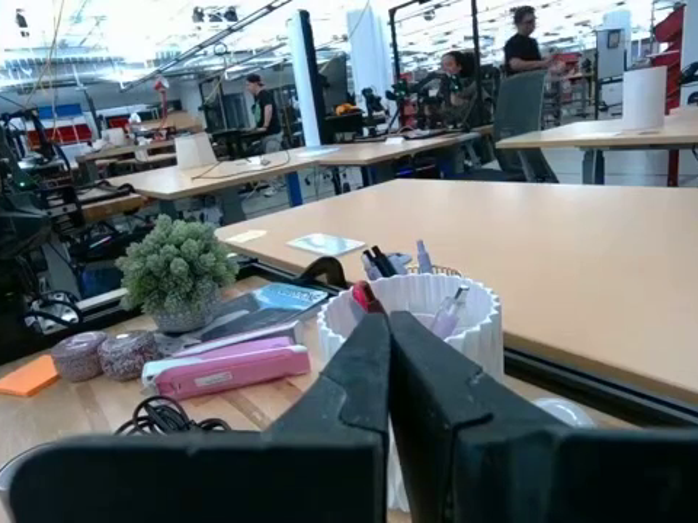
For the point at x=530, y=96 and the point at x=223, y=394, which is farther from the camera?
Options: the point at x=223, y=394 | the point at x=530, y=96
the point at x=530, y=96
For the point at x=596, y=140 and the point at x=207, y=51, which is farther from the camera?
Options: the point at x=207, y=51 | the point at x=596, y=140
the point at x=207, y=51
For the point at x=220, y=83 and the point at x=595, y=134, which is farther from the camera?
Options: the point at x=220, y=83 | the point at x=595, y=134
the point at x=220, y=83
What's the range from the camera to the point at x=496, y=238?
Options: 0.8 m | 0.5 m
0.8 m
distance the point at x=496, y=238 and the point at x=595, y=134
Options: 1.0 m | 0.6 m | 1.8 m
1.8 m
distance the point at x=220, y=83 and the point at x=207, y=51
Options: 0.2 m | 0.1 m | 0.5 m | 0.3 m
0.5 m
